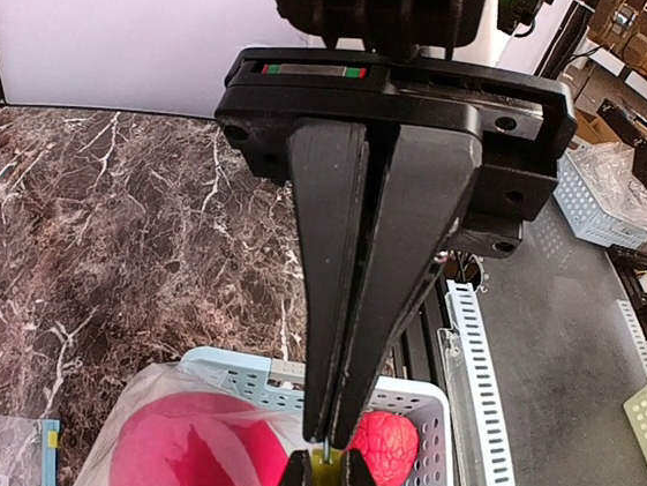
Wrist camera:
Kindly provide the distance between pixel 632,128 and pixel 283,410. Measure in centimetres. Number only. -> 370.9
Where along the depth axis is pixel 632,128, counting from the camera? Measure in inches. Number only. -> 102.1
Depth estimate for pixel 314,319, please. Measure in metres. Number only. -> 0.090
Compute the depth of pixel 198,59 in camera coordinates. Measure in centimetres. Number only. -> 57.9
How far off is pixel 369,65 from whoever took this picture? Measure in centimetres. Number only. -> 9.9
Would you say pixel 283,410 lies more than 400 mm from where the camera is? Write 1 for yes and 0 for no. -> 0
